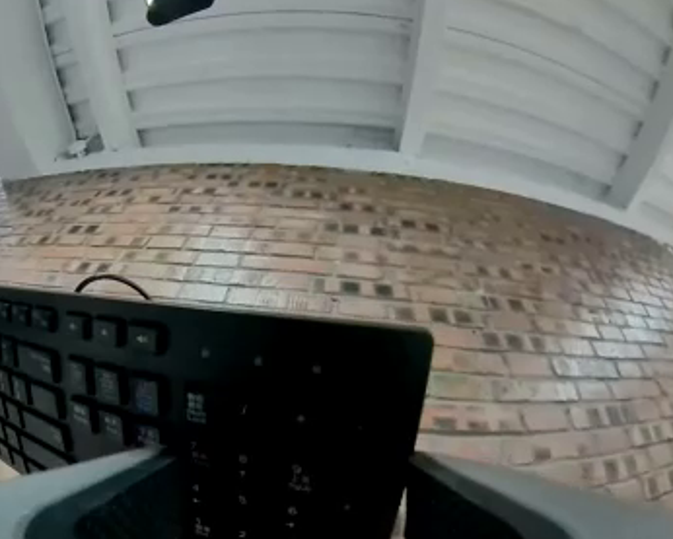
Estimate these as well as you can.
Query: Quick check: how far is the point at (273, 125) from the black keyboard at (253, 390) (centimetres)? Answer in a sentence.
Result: Going straight from the point at (273, 125) to the black keyboard at (253, 390) covers 165 centimetres.
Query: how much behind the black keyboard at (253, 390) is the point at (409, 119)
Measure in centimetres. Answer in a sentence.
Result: Taking the black keyboard at (253, 390) as the reference, the point at (409, 119) is farther away by 124 centimetres.
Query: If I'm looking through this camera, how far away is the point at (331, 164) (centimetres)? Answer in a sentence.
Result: Judging by eye, the point at (331, 164) is 120 centimetres from the camera.
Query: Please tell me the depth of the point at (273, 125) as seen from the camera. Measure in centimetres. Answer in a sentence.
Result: The point at (273, 125) appears at a camera distance of 148 centimetres.
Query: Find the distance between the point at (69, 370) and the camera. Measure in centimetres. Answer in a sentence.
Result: The camera is separated from the point at (69, 370) by 8 centimetres.
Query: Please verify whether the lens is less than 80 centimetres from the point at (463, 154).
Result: no
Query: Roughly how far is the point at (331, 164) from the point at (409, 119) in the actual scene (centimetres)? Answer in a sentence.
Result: The distance separating the point at (331, 164) and the point at (409, 119) is roughly 46 centimetres.
